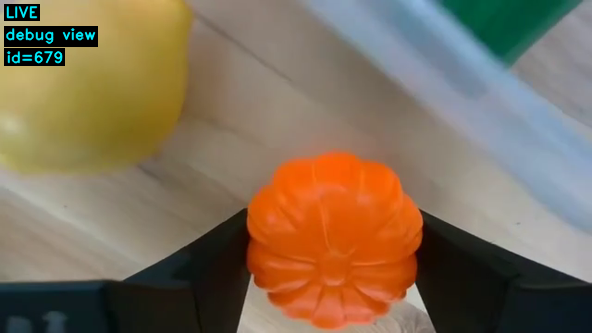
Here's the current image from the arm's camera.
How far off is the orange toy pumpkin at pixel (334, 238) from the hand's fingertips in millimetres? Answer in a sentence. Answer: The orange toy pumpkin at pixel (334, 238) is 34 mm away.
